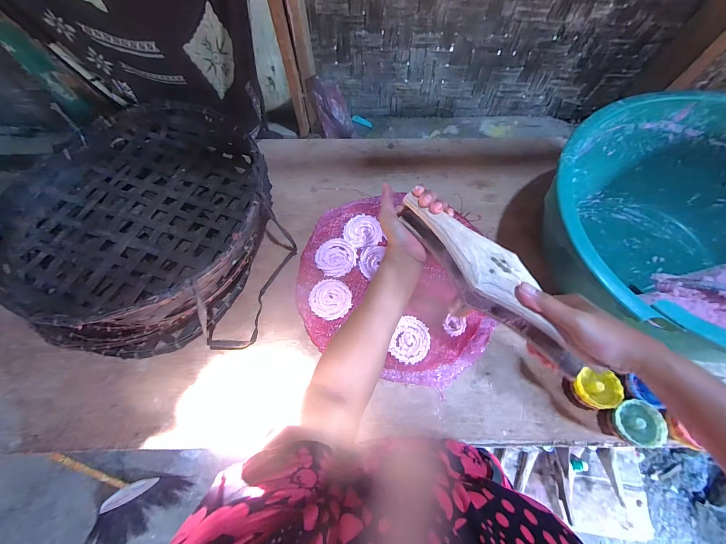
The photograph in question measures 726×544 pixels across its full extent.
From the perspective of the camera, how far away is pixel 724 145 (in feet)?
1.728

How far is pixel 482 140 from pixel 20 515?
82.74 inches

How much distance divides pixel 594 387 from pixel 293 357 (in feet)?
1.591

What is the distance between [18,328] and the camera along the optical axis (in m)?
0.526

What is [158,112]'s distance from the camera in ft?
2.082

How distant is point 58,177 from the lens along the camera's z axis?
0.588 meters

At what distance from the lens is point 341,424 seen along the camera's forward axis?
363 millimetres

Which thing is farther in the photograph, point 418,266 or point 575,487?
point 575,487

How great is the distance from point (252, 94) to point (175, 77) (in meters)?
0.142

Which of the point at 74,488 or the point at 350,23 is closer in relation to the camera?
the point at 350,23

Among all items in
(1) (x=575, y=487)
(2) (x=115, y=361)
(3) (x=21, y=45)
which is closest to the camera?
(2) (x=115, y=361)

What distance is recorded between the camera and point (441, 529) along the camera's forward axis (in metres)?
0.249

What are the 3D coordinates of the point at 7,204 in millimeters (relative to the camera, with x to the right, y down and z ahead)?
(-623, -118, 538)

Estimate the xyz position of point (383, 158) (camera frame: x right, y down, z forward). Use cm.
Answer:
(4.8, -26.4, 71.5)

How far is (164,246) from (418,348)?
0.492 metres

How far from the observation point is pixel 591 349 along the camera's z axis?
313mm

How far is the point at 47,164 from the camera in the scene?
0.581 meters

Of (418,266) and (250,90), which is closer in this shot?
(418,266)

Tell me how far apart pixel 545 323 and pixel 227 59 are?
0.691 m

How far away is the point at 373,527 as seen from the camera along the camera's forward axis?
0.778 feet

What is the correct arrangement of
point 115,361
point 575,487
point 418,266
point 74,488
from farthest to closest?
point 74,488 > point 575,487 > point 115,361 > point 418,266

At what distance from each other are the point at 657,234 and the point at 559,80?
449mm

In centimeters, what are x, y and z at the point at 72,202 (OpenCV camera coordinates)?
(-55.9, -13.4, 59.0)
